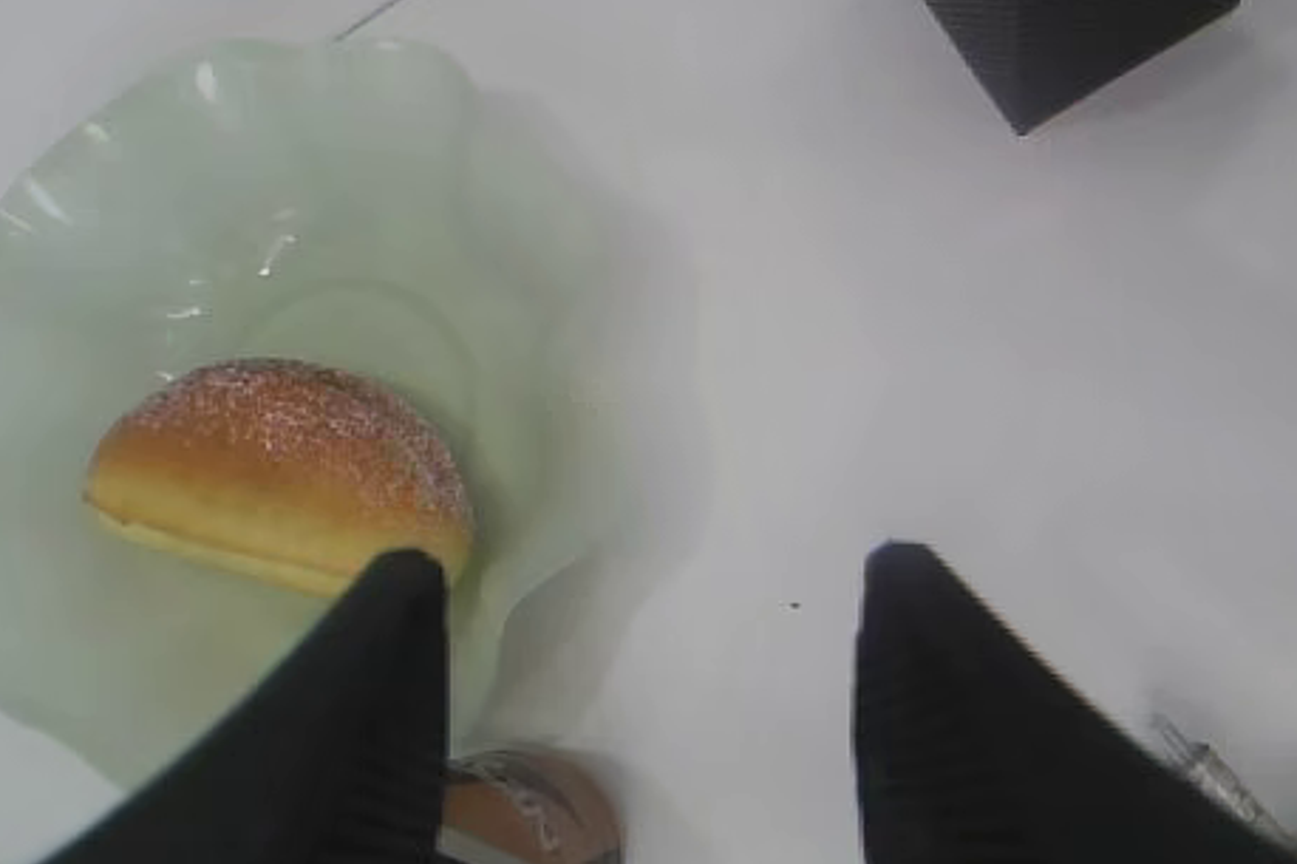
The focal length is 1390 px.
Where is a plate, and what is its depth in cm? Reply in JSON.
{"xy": [327, 205], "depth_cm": 44.3}
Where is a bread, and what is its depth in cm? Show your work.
Pixel: (276, 468)
Edges: (111, 428), (471, 518)
Size in pixels = √((471 − 111)² + (518 − 428)²) = 371 px
True size ≈ 10.5 cm
Distance from the camera = focal length × true size / size in pixels = 1390 × 10.5 / 371 = 39.3 cm
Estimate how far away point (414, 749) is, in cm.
10.5
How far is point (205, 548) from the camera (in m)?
0.384
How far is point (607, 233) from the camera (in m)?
0.433
